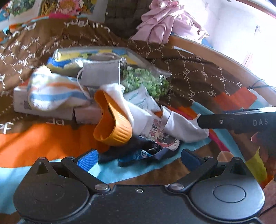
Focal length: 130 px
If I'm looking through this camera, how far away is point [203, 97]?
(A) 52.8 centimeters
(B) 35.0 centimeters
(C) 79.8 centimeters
B
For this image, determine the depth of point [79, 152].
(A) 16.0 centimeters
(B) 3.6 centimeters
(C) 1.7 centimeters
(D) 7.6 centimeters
A
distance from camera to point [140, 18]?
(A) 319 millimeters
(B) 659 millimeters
B
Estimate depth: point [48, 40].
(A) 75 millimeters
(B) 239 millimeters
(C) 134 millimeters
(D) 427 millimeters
D
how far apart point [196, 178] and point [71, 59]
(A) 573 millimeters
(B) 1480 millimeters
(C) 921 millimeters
A
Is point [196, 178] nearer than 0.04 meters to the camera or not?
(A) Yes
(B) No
B
